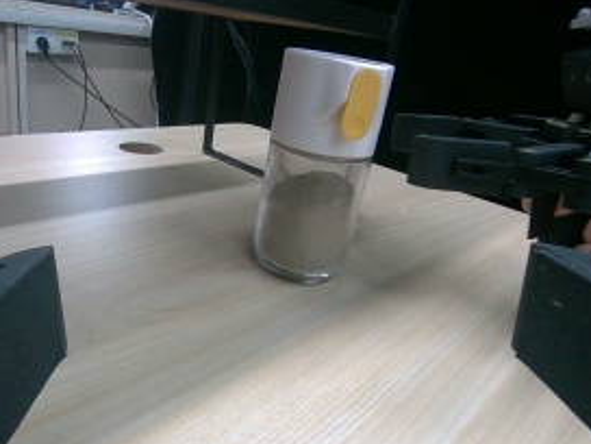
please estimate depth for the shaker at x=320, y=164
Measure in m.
0.286 m

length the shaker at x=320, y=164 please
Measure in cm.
14.5 cm

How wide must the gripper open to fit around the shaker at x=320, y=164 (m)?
0.064 m

